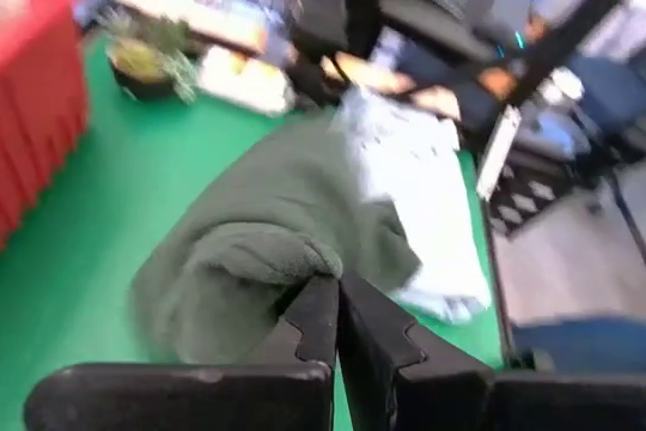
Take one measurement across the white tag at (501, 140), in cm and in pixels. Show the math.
Actual size ≈ 15.7 cm
Endpoints: (479, 195), (514, 108)
Apparent size = √((514 − 479)² + (195 − 108)²) = 94 px
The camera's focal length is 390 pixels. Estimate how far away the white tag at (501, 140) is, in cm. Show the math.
Distance = focal length × actual size ÷ apparent size = 390 × 15.7 ÷ 94 = 65.1 cm
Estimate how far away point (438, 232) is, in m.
0.555
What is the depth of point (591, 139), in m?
0.710
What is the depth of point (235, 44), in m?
0.720
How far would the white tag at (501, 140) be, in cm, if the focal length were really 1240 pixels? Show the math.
Distance = focal length × actual size ÷ apparent size = 1240 × 15.7 ÷ 94 = 207.1 cm
